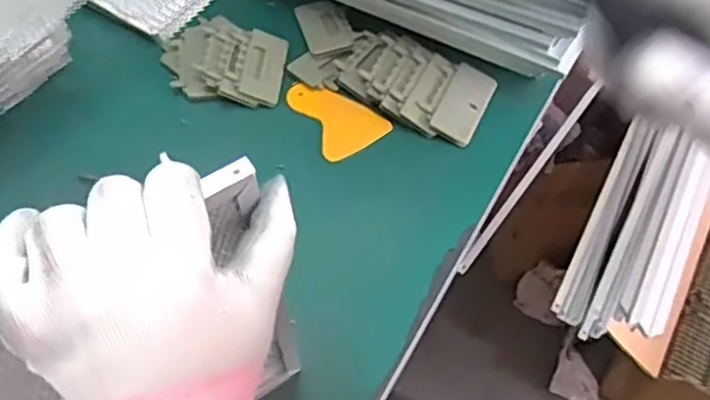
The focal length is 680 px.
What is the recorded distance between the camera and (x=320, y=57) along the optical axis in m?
0.675

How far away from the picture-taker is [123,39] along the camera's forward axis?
69.4cm

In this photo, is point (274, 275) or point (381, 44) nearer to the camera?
point (274, 275)

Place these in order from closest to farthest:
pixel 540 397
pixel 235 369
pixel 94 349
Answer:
1. pixel 94 349
2. pixel 235 369
3. pixel 540 397

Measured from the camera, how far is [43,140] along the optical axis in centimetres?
64.4

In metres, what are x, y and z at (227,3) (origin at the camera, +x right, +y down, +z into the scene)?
(-0.139, -0.214, 0.724)

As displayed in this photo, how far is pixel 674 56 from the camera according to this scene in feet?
0.801

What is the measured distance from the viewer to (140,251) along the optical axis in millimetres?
269

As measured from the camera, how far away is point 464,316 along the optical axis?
4.352 ft

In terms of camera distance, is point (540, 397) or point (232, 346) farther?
point (540, 397)

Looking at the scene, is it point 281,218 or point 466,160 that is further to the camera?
point 466,160

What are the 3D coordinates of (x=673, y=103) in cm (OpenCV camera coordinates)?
(11.7, -3.6, 25.6)

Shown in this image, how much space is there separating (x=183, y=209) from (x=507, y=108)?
0.430 meters

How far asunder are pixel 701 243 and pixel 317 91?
0.703 m

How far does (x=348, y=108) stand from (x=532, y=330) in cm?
80.5

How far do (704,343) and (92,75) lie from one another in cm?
88.7

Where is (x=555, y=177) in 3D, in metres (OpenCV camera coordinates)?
(0.346, -0.039, 1.193)

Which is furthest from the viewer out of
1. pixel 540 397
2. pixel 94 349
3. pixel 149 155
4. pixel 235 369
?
pixel 540 397

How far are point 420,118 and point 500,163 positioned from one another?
85 millimetres

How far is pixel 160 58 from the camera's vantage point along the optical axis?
26.98 inches

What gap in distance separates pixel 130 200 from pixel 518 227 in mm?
1038

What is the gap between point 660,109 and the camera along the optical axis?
0.260m

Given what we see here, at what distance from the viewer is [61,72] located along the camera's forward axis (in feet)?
2.245
